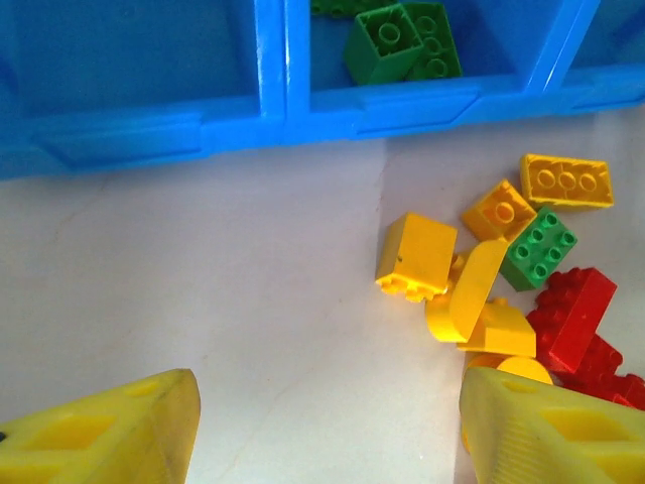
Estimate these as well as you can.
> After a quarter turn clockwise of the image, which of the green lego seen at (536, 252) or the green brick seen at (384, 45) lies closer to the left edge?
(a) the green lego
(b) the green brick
a
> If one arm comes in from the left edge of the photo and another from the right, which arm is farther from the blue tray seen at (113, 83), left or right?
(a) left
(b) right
b
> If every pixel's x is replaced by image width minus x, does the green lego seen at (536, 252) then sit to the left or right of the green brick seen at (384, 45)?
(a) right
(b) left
b
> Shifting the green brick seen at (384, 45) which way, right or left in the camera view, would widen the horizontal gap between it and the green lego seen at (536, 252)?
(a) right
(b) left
b
